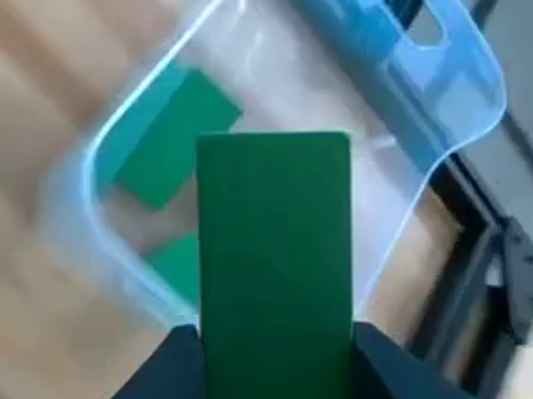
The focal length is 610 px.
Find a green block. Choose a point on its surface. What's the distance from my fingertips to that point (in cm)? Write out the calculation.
Where the fingertips would meet: pixel (270, 353), depth ~ 10.9 cm
Green block: pixel (276, 321), depth ~ 9.3 cm
Ahead = object depth - fingertip depth = 9.3 - 10.9 = -1.6 cm
Right of the fingertips ~ -0.1 cm
Down from the fingertips ~ -0.8 cm
Distance = sqrt(ahead**2 + right**2 + down**2) = sqrt((-1.6)**2 + (-0.1)**2 + (-0.8)**2) = 1.8 cm
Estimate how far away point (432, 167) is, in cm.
36.9
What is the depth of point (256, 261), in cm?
9.2
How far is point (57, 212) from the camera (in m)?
0.255
